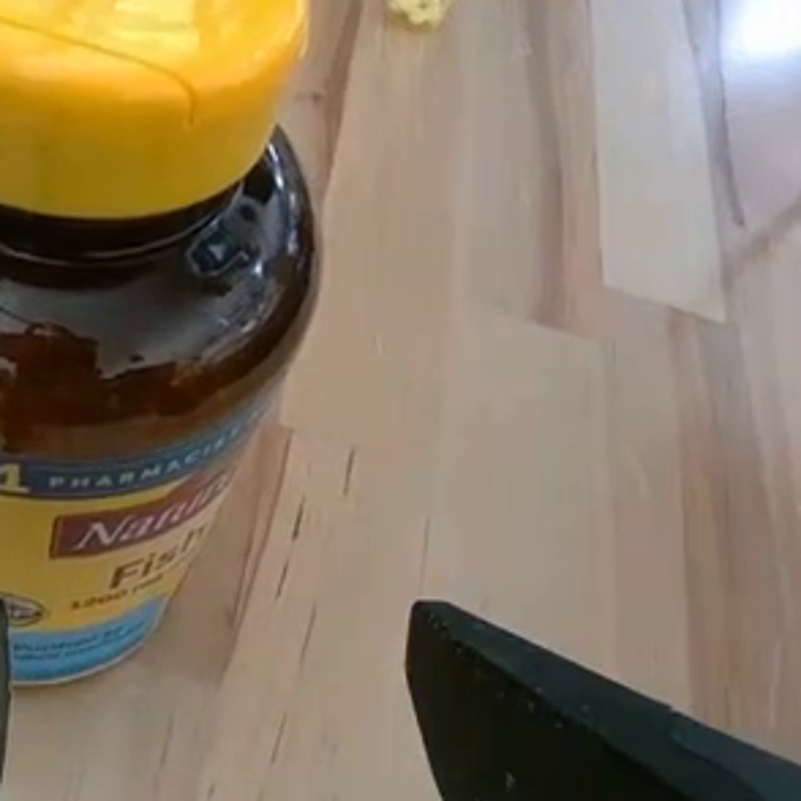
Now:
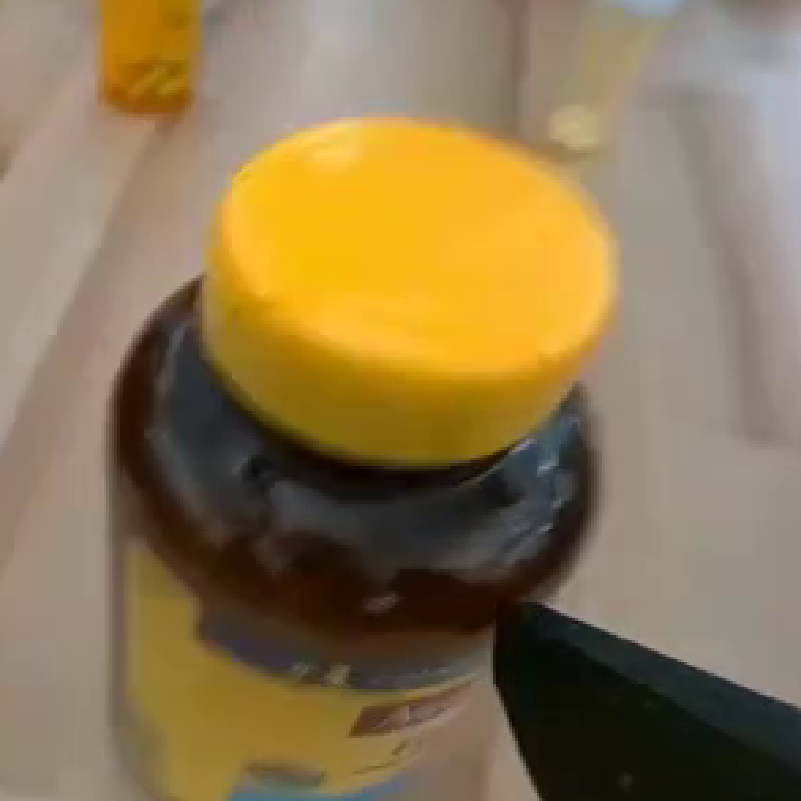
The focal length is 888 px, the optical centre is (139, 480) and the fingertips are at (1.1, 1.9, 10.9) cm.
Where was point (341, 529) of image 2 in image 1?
[14, 304]
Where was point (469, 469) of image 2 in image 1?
[159, 242]
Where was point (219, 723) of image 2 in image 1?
out of view
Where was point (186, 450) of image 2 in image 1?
out of view
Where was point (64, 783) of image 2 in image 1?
out of view
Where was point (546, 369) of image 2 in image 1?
[200, 105]
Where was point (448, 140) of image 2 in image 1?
out of view
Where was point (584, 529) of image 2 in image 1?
[301, 334]
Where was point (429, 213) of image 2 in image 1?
out of view
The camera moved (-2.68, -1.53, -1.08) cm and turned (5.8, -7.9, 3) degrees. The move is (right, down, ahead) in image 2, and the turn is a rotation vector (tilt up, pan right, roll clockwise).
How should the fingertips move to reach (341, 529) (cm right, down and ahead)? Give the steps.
In image 1: (14, 304)
Lens distortion: small
Without the rotation = (14, 304) rotated by (-5.8, 7.9, -3) degrees = (132, 401)
Parallax in x = 132 - 341 = -209 px
Pixels from centre = 132 - 139 = -7 px
Depth = (focal length × move right - pixels from centre × move ahead) / parallax = (888 × (-2.68) - (-7) × (-1.08)) / (-209) = (-2379.84 - 7.56) / (-209) = -2387.4 / (-209) = 11.4 cm
Right of the camera = (x - centre x) × depth / focal length = (341 - 139) × 11.4 / 888 = 2.6 cm
Down from the camera = (y - centre y) × depth / focal length = (529 - 480) × 11.4 / 888 = 0.6 cm
From the fingertips = (right, down, depth) - fingertips = (2.6, 0.6, 11.4) - (1.1, 1.9, 10.9) = (1.5, -1.3, 0.5) cm
Would the fingertips close on that exact spot? maybe
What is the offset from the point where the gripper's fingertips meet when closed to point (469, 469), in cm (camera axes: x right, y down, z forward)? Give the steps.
In image 1: (159, 242)
Lens distortion: small
Without the rotation = (159, 242) rotated by (-5.8, 7.9, -3) degrees = (271, 330)
Parallax in x = 271 - 469 = -198 px
Pixels from centre = 271 - 139 = 132 px
Depth = (focal length × move right - pixels from centre × move ahead) / parallax = (888 × (-2.68) - 132 × (-1.08)) / (-198) = (-2379.84 - (-142.56)) / (-198) = -2237.28 / (-198) = 11.3 cm
Right of the camera = (x - centre x) × depth / focal length = (469 - 139) × 11.3 / 888 = 4.2 cm
Down from the camera = (y - centre y) × depth / focal length = (469 - 480) × 11.3 / 888 = -0.1 cm
From the fingertips = (right, down, depth) - fingertips = (4.2, -0.1, 11.3) - (1.1, 1.9, 10.9) = (3.1, -2.0, 0.4) cm
Would the fingertips close on that exact spot? maybe
